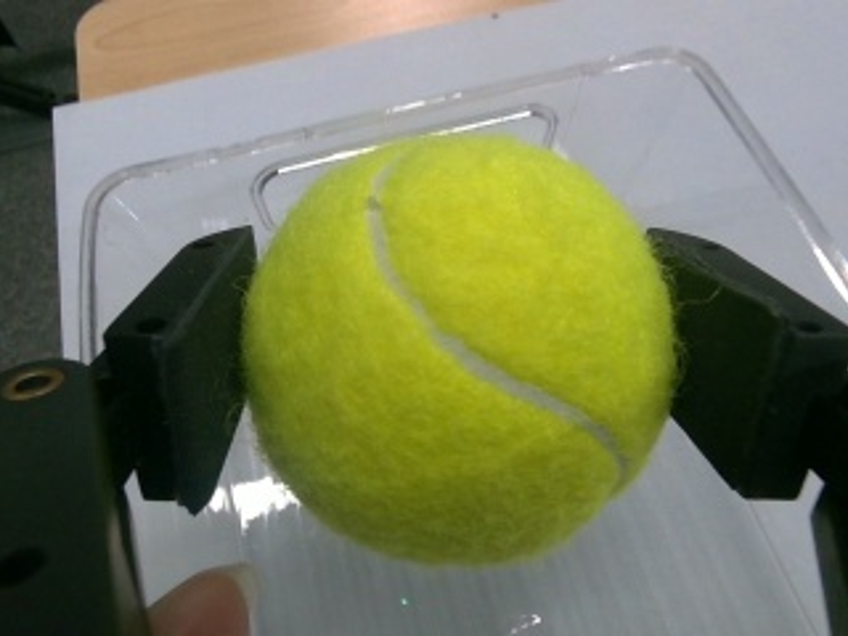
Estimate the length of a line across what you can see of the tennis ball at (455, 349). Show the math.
Physical size ≈ 6.6 cm
Endpoints: (245, 349), (671, 349)
Size in the image = 671 - 245 = 426 px
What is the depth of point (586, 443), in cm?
7.8
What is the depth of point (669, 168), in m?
0.226
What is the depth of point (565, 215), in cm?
8.2
